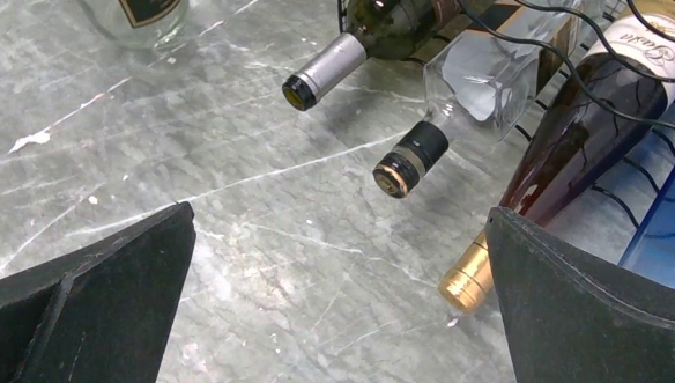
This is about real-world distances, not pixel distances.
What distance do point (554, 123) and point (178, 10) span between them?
325 millimetres

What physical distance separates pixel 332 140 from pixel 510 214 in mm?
299

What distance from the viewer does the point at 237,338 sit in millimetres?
361

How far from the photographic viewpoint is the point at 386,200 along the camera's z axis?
0.40 metres

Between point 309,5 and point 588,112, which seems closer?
point 588,112

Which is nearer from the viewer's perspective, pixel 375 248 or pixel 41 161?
pixel 375 248

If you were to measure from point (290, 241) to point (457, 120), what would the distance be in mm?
153

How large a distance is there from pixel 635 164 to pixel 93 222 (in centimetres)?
43.5

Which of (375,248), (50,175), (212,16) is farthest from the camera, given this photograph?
(212,16)

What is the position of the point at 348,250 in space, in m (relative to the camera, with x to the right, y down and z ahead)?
(0.009, 0.044, 0.385)

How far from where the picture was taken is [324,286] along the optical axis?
1.230 feet

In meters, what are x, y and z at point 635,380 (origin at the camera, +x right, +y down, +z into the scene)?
(0.042, 0.026, 0.070)

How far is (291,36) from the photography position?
1.528 ft

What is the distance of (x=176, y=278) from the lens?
0.14 metres

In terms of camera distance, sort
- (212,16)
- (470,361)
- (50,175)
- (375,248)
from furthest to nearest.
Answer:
(212,16) → (50,175) → (375,248) → (470,361)

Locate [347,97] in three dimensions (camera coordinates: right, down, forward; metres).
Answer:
(0.009, -0.083, 0.438)

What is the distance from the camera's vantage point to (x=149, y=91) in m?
0.44

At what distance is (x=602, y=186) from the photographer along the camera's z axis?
15.77 inches

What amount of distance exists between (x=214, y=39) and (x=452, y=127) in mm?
248

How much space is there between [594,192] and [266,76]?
0.972 feet

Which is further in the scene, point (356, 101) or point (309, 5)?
point (309, 5)

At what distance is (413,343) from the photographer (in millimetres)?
358

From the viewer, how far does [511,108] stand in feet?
1.18
